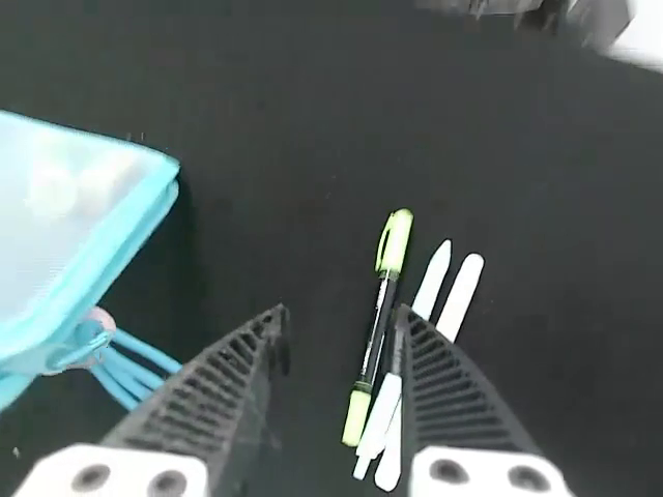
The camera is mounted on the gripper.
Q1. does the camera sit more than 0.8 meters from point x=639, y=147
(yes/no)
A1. No.

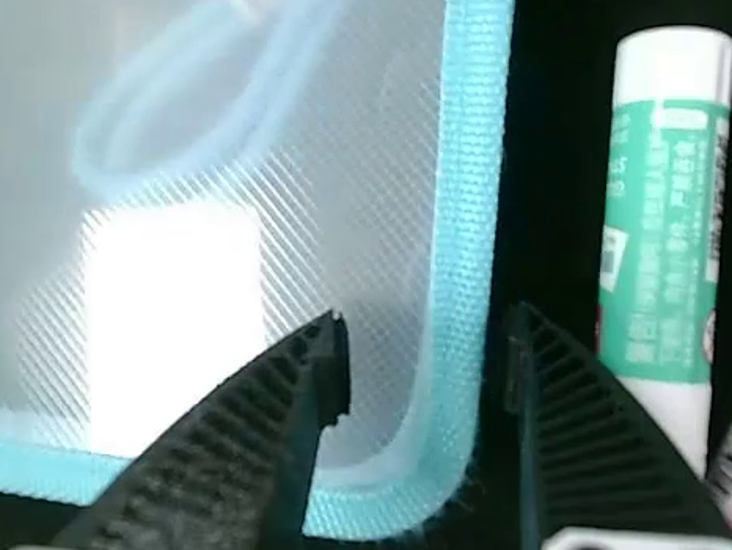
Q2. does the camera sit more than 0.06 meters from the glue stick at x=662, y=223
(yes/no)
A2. Yes.

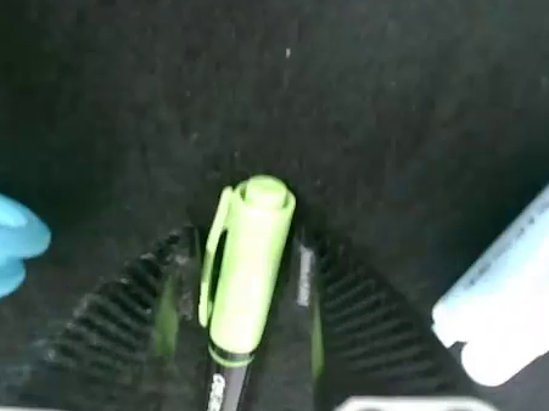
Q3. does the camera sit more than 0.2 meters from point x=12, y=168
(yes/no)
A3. No.

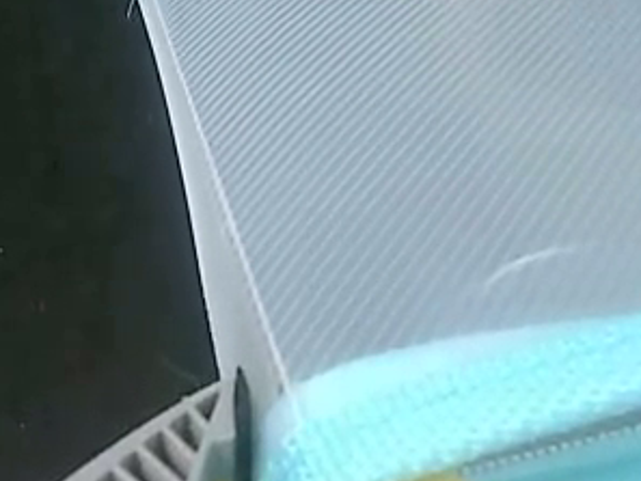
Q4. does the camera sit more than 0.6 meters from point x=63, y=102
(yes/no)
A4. No.

